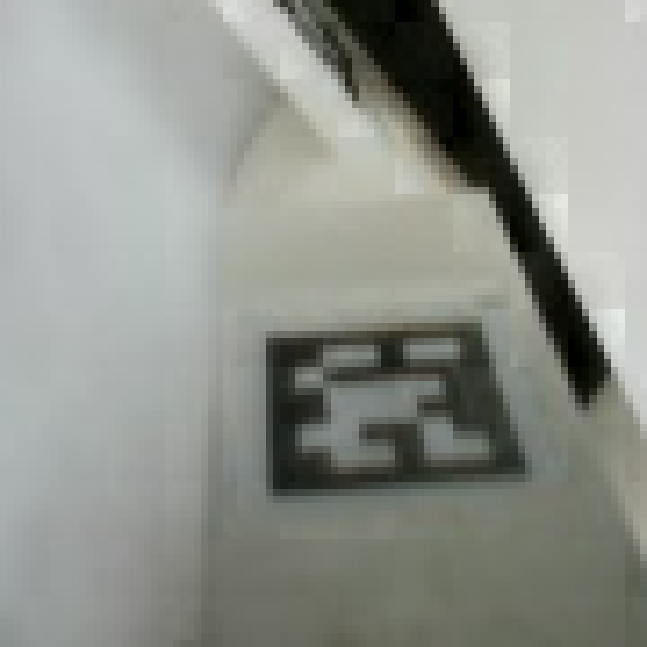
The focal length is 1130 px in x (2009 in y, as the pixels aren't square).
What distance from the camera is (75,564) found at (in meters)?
0.167

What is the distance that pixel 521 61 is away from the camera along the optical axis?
0.126m

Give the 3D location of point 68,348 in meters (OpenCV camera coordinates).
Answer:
(-0.036, 0.002, 0.160)

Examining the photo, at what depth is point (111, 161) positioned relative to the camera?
156mm

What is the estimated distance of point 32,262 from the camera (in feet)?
0.517

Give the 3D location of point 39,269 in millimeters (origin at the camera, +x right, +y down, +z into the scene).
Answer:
(-39, -4, 158)

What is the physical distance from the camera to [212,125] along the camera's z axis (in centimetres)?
15.5

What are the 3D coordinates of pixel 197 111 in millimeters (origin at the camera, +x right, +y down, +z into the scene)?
(-17, -16, 155)

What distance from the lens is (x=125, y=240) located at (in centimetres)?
15.8

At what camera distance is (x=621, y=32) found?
0.414 ft

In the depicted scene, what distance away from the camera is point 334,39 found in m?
0.147

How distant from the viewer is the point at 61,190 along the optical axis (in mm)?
156
